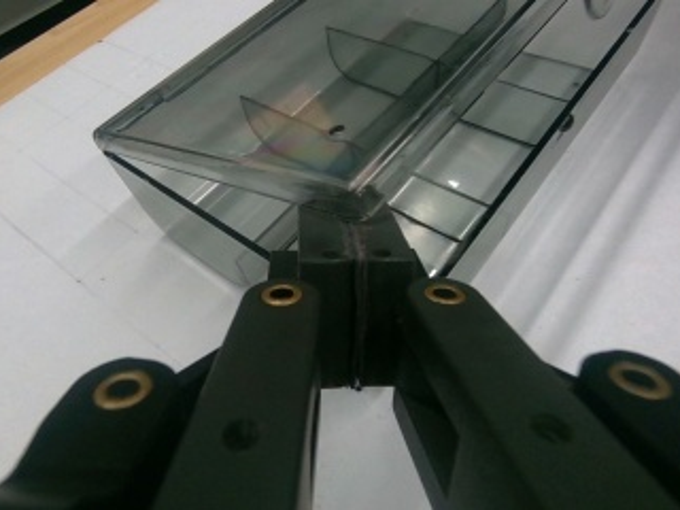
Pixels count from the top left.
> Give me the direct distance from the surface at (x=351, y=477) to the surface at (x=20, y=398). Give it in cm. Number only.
11.7
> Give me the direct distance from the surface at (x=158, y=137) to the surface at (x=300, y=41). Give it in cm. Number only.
8.4
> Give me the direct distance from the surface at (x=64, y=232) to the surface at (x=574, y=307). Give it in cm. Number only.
20.3
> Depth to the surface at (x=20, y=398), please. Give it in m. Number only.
0.152
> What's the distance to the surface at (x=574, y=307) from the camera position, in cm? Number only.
15.4
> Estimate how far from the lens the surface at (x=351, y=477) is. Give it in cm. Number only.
13.0
